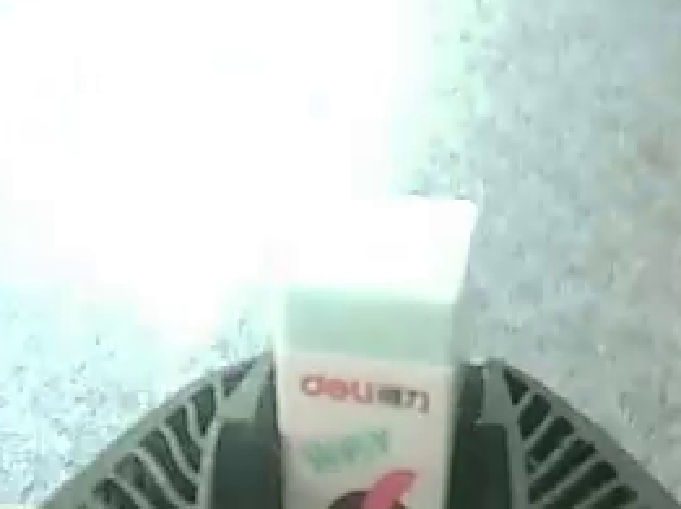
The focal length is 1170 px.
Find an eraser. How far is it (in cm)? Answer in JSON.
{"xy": [367, 331], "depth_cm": 11.8}
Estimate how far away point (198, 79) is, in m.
0.563
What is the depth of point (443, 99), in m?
0.524
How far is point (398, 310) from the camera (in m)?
0.116
